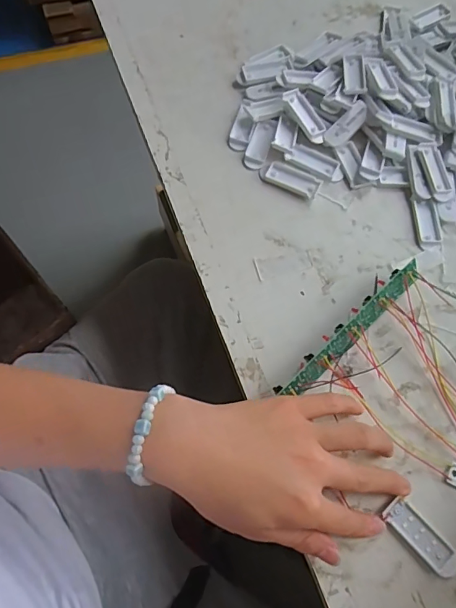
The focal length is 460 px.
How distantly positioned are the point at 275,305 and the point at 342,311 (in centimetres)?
5.6

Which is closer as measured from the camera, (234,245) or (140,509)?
(234,245)

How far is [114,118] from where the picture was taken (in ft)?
5.588

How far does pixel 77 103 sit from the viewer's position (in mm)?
1687

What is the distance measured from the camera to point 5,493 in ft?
1.406

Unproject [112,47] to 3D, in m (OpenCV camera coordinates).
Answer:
(-0.123, -0.276, 0.503)

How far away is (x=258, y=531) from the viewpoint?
0.926 ft

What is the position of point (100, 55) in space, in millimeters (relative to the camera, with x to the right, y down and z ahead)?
(-438, -856, 1611)

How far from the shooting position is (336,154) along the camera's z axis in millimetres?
444

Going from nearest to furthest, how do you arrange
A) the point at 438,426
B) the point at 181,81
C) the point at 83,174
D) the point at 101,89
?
the point at 438,426 → the point at 181,81 → the point at 101,89 → the point at 83,174

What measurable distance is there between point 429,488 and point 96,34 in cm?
173.4

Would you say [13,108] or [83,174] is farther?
[83,174]

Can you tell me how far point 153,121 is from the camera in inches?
18.07

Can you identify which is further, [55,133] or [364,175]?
[55,133]

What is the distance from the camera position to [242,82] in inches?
18.62

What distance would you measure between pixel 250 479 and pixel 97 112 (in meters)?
1.715

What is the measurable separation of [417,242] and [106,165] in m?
1.643

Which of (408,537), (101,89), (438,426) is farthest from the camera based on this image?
(101,89)

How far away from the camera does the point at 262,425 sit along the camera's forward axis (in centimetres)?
29.4

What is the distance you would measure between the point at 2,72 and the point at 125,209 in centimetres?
61.5

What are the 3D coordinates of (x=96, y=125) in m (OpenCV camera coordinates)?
(-0.489, -0.665, 1.738)

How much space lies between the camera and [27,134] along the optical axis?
68.79 inches

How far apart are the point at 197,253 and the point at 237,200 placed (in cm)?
6.6
